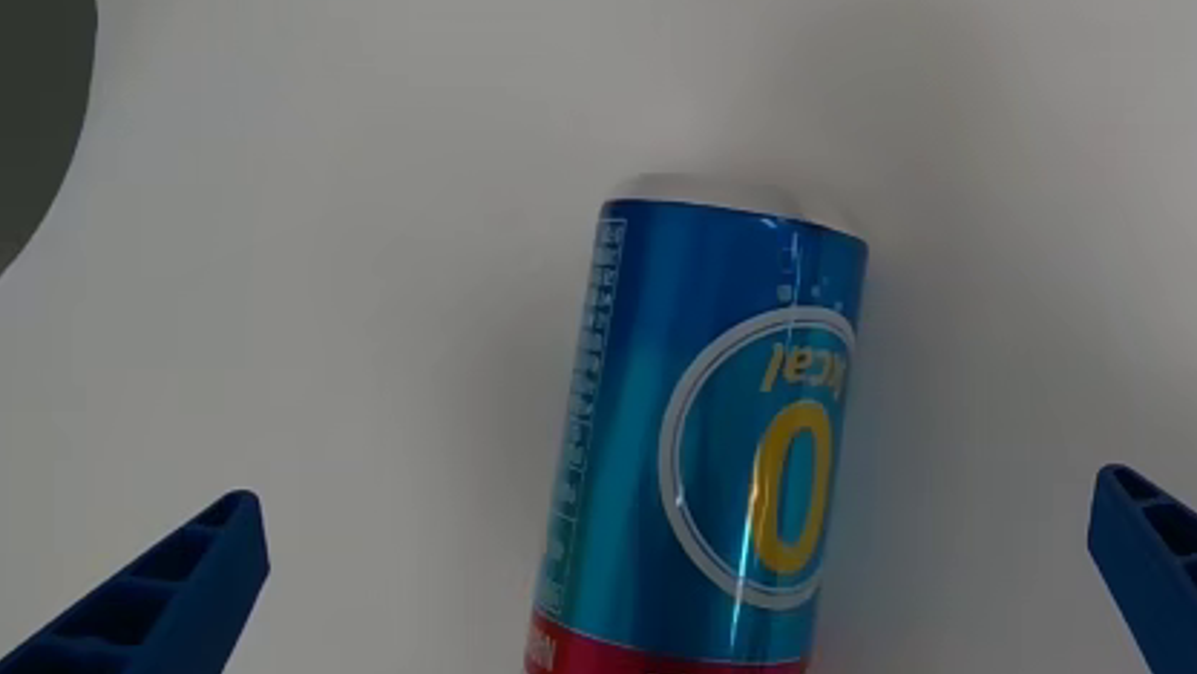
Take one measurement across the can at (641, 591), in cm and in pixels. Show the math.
Real size ≈ 4.9 cm
Edge pixels: (540, 576), (816, 619)
Size in the image = √((816 − 540)² + (619 − 576)²) = 279 px
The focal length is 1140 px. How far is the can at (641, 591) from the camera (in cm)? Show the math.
Depth = focal length × real size ÷ size in the image = 1140 × 4.9 ÷ 279 = 20.0 cm
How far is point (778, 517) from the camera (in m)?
0.193
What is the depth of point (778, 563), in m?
0.193
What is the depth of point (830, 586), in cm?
22.7
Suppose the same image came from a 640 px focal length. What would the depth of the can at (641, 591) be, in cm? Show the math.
Depth = focal length × real size ÷ size in the image = 640 × 4.9 ÷ 279 = 11.2 cm
